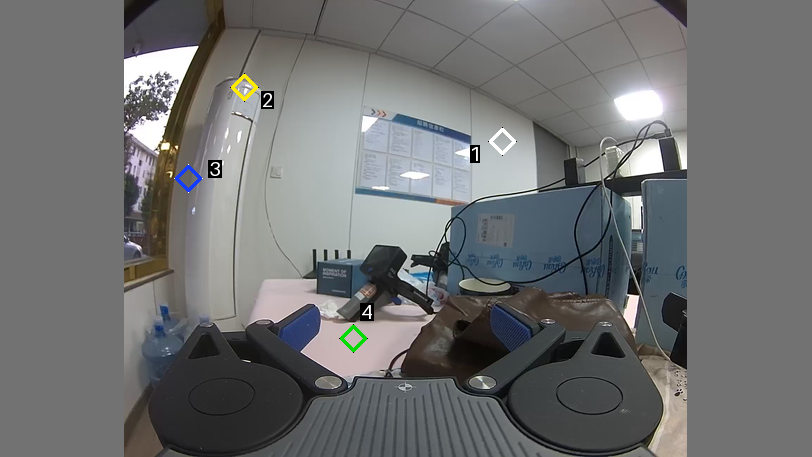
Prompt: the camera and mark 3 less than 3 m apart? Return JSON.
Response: {"value": true}

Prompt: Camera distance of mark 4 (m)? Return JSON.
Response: {"value_m": 0.41}

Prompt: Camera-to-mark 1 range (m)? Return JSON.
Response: {"value_m": 2.74}

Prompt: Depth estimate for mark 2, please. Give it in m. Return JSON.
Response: {"value_m": 1.12}

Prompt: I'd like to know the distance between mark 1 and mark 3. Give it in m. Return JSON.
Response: {"value_m": 3.09}

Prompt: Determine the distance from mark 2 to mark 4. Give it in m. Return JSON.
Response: {"value_m": 1.55}

